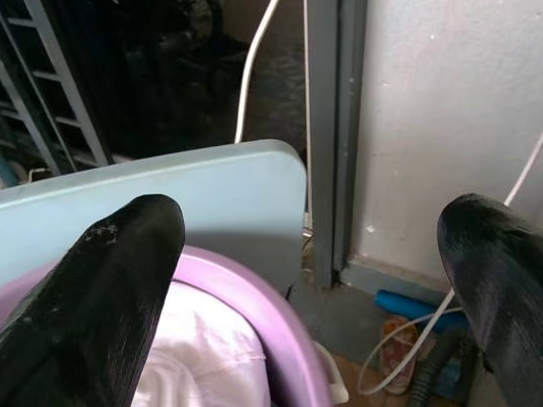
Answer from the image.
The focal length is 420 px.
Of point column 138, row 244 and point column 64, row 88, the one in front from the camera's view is point column 138, row 244.
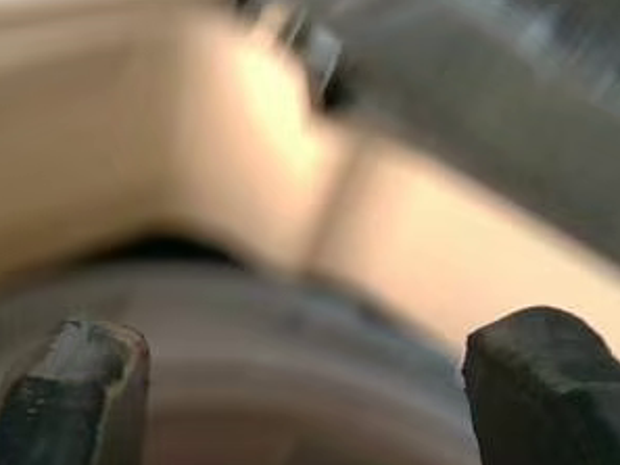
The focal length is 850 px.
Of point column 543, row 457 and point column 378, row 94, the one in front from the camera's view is point column 543, row 457.
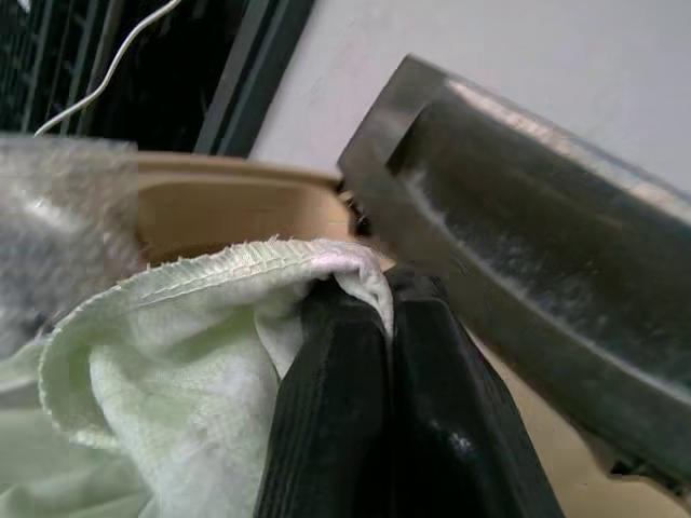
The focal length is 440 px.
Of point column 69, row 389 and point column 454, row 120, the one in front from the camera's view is point column 69, row 389.
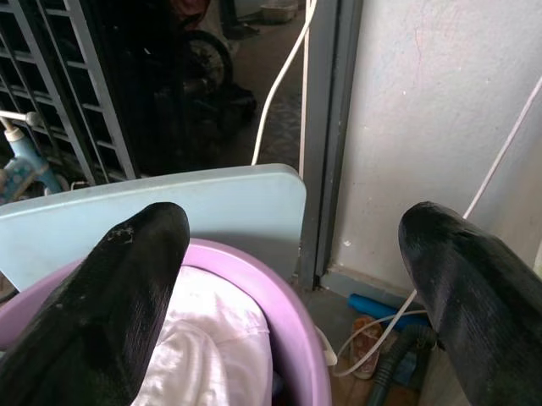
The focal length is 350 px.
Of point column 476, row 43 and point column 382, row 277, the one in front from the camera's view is point column 476, row 43.
